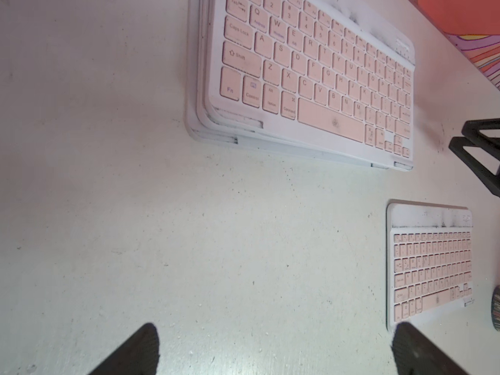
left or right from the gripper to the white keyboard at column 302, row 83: right
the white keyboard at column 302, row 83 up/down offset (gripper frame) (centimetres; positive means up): 7
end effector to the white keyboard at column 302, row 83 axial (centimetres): 16
